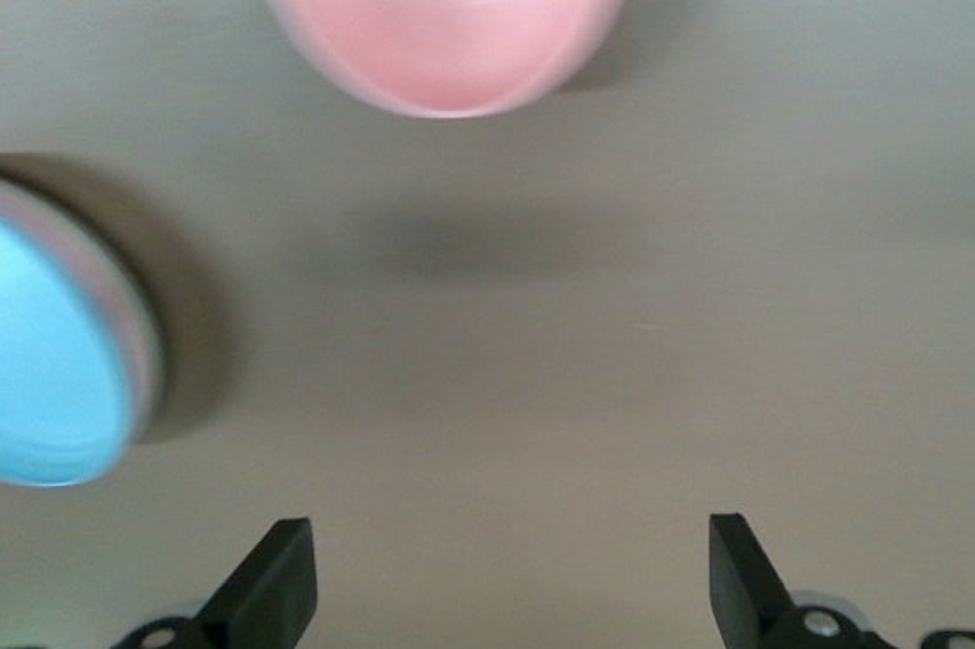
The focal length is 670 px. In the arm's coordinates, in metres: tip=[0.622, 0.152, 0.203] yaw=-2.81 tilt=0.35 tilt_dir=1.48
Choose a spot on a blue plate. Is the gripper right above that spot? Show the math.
Blue plate: pixel (52, 349)
Going straight down, the gripper lands at: (593, 228)
Error right in the picture: about -0.314 m
Error up in the picture: about -0.077 m
Picture right, in the arm's axes = (cos(yaw), sin(yaw)) = (cos(-2.81), sin(-2.81)) = (-0.946, -0.326)
Picture up, in the arm's axes = (-sin(yaw), cos(yaw)) = (0.326, -0.946)
Move = error right * picture right + error up * picture up = -0.314 * (-0.946, -0.326) + (-0.077) * (0.326, -0.946) = (0.272, 0.175) m
Goal = tip + move = (0.622, 0.152) + (0.272, 0.175) = (0.894, 0.327) m
Length of the move = sqrt(0.272^2 + 0.175^2) = 0.323 m
Lined up (within 0.02 m)? 0.323 >= 0.02, so no
